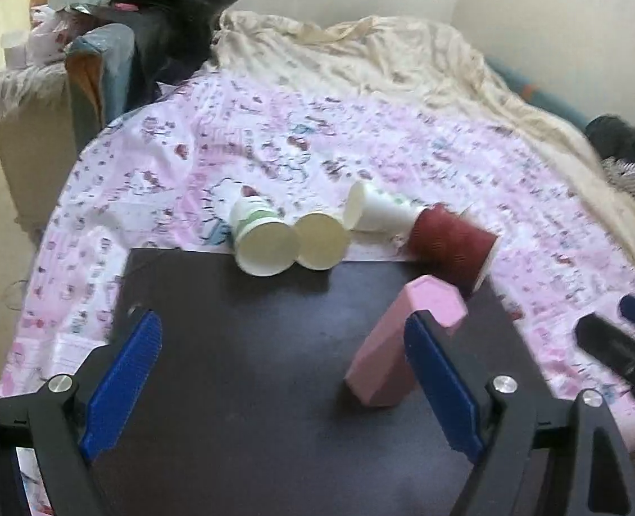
Depth-wise, the spot at pixel (248, 70) or the spot at pixel (462, 209): which comes first? spot at pixel (462, 209)
distance camera the spot at pixel (240, 154)
(in centimetres) A rough figure will do. 55
Please tell me the depth of the spot at pixel (62, 197) as seen from the camera. (in centimetres) A rough figure will do. 36
Does the camera see the spot at pixel (81, 392) from a shorter distance than the spot at pixel (420, 235)? yes
Length of the straight line joining the spot at pixel (175, 72) and the spot at pixel (240, 154)? (in centimetres) A rough figure will do. 52
How far back from the lens is the spot at pixel (175, 72)? (in centimetres) A rough figure will do. 83
